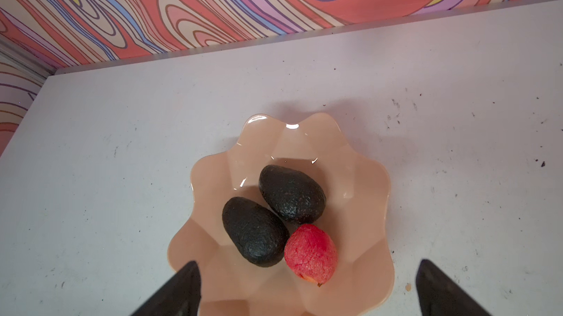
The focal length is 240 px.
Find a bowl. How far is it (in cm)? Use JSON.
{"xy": [364, 185], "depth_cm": 26.7}
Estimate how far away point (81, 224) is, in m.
0.385
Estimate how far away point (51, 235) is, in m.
0.388
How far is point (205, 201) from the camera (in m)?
0.301
